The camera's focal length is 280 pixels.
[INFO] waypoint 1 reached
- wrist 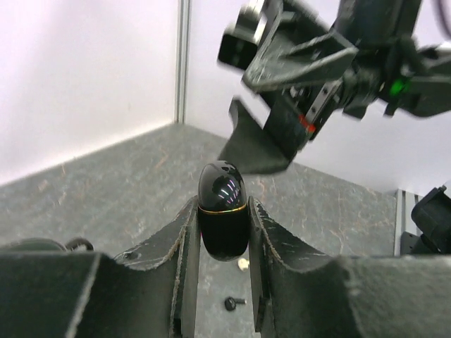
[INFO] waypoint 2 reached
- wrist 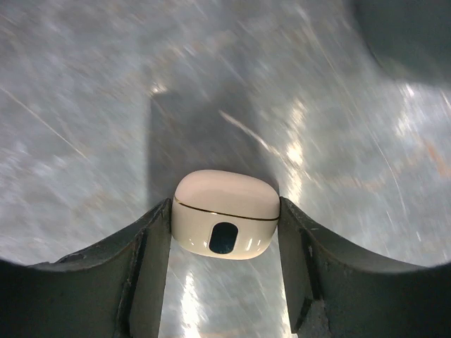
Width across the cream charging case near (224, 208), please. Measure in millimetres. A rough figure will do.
roughly 51mm
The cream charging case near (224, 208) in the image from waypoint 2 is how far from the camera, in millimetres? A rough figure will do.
126mm from the camera.
